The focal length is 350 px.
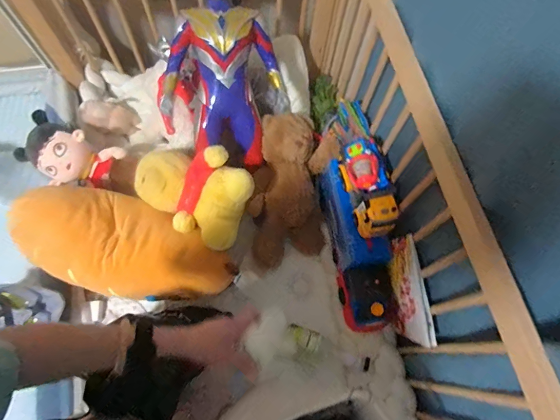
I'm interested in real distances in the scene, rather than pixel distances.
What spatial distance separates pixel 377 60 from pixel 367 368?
68.0 cm

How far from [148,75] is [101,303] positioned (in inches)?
24.37

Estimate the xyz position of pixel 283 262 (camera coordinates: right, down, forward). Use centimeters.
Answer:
(0.7, 13.9, 94.4)

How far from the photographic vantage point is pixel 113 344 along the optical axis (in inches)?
17.18

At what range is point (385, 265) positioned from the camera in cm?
79.6

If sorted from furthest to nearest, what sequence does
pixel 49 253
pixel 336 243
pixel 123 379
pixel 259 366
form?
pixel 336 243 > pixel 49 253 > pixel 123 379 > pixel 259 366

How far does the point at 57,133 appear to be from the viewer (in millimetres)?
811

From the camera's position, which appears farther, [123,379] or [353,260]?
[353,260]

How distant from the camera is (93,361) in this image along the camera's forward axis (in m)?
0.430

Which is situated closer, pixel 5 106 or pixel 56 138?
pixel 56 138

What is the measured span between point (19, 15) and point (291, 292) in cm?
99.3

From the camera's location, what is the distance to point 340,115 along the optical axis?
90.0 centimetres

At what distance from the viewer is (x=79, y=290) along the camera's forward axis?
843 millimetres

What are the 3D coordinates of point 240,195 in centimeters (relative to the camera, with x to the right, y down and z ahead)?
(-8.9, -3.2, 78.9)

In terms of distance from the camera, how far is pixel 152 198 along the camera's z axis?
0.809 metres

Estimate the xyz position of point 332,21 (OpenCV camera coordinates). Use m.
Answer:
(0.144, -0.518, 0.981)

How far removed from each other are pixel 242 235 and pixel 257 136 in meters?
0.255

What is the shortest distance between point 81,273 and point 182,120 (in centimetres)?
45.1

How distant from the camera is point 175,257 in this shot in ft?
2.488

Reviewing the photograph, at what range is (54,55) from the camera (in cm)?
100.0

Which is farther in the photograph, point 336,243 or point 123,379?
point 336,243

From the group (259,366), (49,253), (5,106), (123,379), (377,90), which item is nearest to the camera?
(259,366)

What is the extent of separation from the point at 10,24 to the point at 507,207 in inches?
46.89
